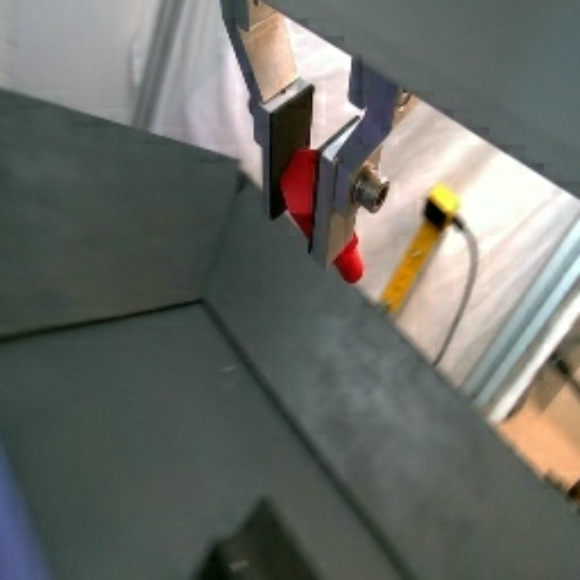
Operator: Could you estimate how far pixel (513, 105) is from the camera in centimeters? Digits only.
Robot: 6.4
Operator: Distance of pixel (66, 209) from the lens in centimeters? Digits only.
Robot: 43.8
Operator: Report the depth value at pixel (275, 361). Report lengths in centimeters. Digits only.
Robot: 57.1
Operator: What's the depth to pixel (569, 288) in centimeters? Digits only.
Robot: 52.6
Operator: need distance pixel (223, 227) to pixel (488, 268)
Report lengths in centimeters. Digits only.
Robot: 46.6
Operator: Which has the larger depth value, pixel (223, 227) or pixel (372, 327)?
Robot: pixel (223, 227)
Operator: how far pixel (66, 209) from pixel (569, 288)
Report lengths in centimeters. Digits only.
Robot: 70.8
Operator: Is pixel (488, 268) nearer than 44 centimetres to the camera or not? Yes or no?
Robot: No
